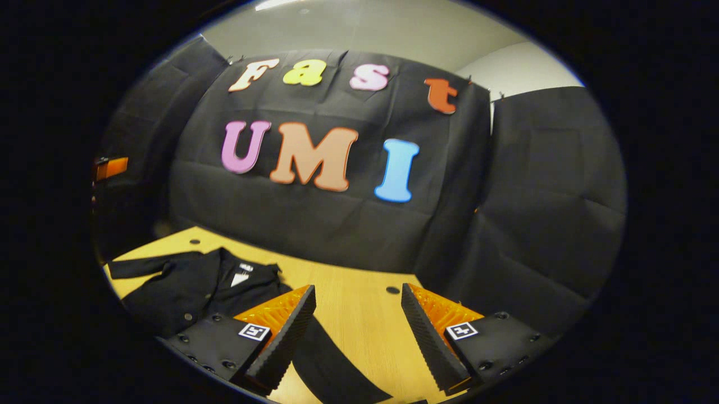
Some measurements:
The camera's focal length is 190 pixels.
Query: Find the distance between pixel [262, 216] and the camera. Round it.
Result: about 78 cm
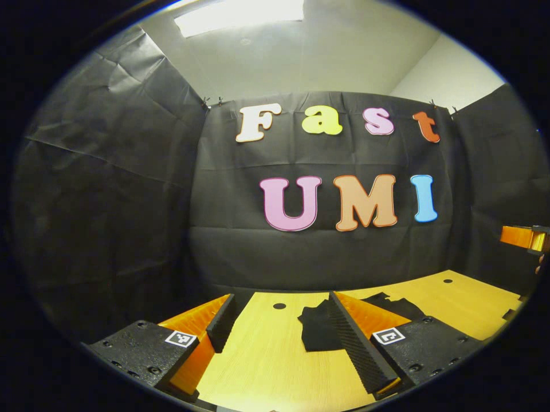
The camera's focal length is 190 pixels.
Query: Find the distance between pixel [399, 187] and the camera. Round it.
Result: about 76 cm
